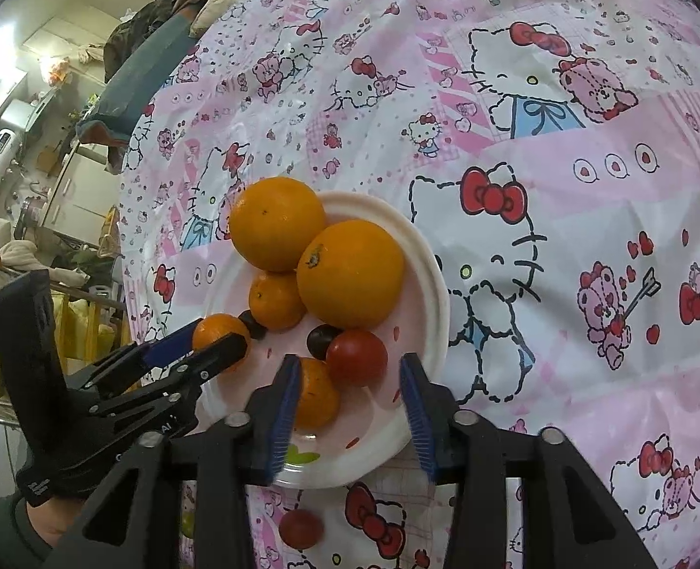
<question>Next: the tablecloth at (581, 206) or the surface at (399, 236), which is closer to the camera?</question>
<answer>the tablecloth at (581, 206)</answer>
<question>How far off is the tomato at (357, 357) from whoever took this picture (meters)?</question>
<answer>0.151 meters</answer>
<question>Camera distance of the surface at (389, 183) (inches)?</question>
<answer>7.6 inches</answer>
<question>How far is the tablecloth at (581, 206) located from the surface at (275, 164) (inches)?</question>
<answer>9.4 inches</answer>
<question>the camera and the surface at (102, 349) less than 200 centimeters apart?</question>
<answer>yes</answer>
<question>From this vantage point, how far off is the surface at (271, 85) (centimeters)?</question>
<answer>30.1 centimeters</answer>
